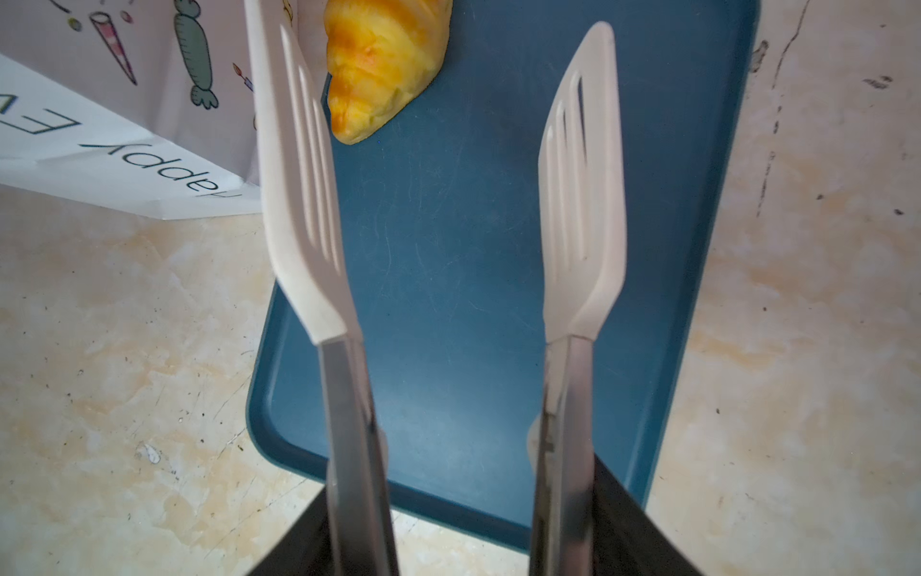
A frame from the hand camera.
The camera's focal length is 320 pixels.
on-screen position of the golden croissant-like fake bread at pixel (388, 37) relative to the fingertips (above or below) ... above
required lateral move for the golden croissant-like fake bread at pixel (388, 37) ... left
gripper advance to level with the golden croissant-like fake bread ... 0.164 m
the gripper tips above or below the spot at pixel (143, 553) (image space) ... above
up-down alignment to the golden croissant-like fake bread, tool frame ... up: 0.122 m
